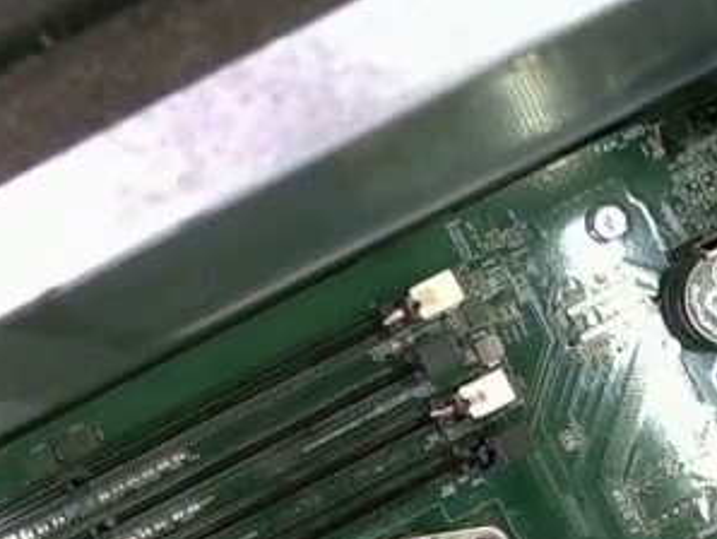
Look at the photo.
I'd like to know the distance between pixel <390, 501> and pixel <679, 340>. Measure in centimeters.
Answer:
Estimated: 6.7 cm.
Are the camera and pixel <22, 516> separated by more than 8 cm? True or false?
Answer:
true
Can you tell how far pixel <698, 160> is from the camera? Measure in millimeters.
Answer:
Somewhere near 199 mm.
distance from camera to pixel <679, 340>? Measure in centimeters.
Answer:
The camera is 19.3 cm from pixel <679, 340>.
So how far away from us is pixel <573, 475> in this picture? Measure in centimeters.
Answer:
It's 19.0 cm away.
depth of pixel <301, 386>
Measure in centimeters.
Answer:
Looks like 18.7 cm.
